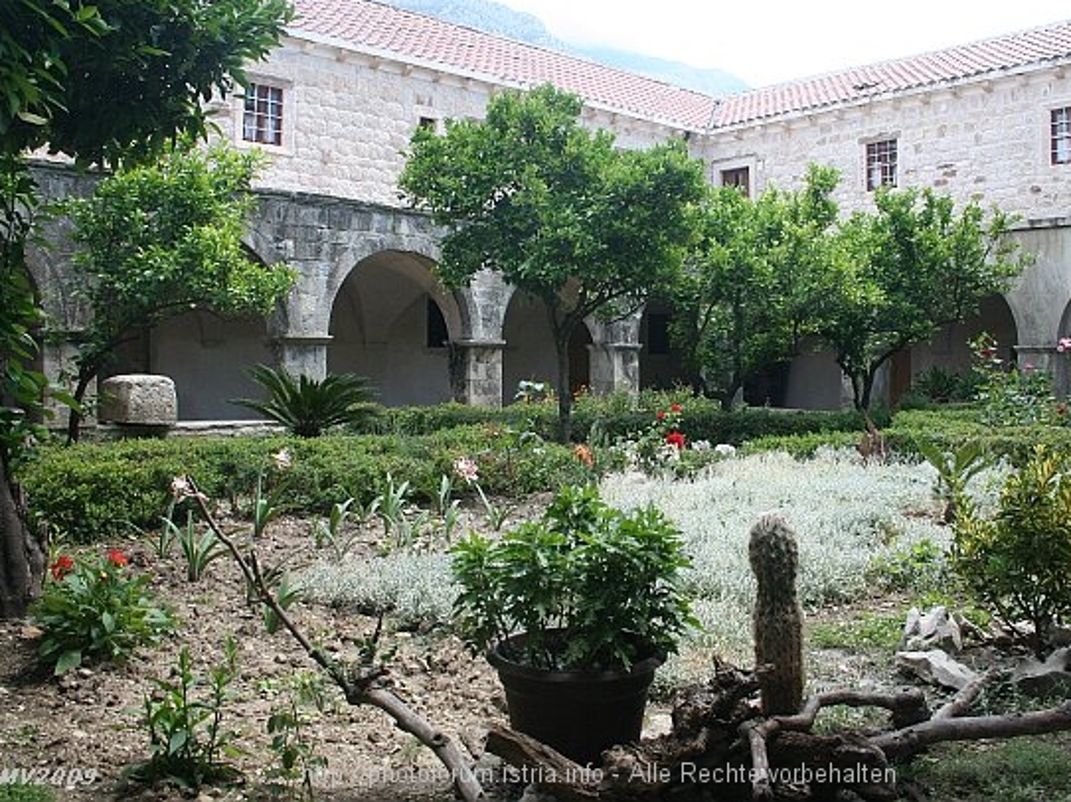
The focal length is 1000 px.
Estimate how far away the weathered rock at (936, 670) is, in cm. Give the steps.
Edge pixels: (898, 652), (971, 683)
Physical size ≈ 30.5 cm
Apparent size = √((971 − 898)² + (683 − 652)²) = 79 px
Depth = focal length × physical size ÷ apparent size = 1000 × 30.5 ÷ 79 = 386.1 cm
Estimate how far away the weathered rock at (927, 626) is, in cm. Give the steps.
Edge pixels: (900, 642), (962, 642)
Physical size ≈ 26.6 cm
Apparent size = 962 − 900 = 62 px
Depth = focal length × physical size ÷ apparent size = 1000 × 26.6 ÷ 62 = 429.0 cm
